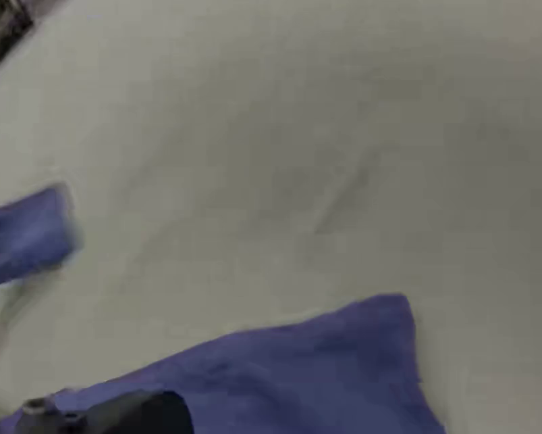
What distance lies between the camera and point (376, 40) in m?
0.270

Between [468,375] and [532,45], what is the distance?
23.0cm

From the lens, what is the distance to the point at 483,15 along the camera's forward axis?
0.796 feet

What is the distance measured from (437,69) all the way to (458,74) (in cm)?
1.6

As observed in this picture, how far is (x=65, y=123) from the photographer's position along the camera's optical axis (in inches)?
16.18

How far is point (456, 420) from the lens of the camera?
13.6 centimetres

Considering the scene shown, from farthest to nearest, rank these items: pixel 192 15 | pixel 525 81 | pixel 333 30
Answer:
1. pixel 192 15
2. pixel 333 30
3. pixel 525 81

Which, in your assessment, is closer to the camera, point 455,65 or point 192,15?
point 455,65

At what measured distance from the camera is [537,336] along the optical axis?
13.4cm

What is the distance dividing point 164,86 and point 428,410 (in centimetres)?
33.7

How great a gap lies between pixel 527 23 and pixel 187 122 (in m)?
0.281

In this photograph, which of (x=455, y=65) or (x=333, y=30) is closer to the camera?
(x=455, y=65)

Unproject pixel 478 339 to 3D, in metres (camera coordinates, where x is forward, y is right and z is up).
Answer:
(0.147, 0.089, -0.056)

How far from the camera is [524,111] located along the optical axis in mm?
189

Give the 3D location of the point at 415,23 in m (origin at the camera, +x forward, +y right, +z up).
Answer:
(0.264, 0.105, 0.155)

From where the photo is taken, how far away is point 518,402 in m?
0.127

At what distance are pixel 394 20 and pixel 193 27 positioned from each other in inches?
9.03

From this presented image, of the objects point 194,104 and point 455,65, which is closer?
point 455,65

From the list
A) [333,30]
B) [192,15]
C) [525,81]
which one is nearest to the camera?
[525,81]

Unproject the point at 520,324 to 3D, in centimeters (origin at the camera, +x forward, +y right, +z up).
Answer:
(14.0, 10.8, -5.0)

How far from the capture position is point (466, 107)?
0.207 meters

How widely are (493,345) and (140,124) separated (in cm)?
31.9

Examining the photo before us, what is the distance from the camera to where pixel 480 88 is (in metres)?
0.210
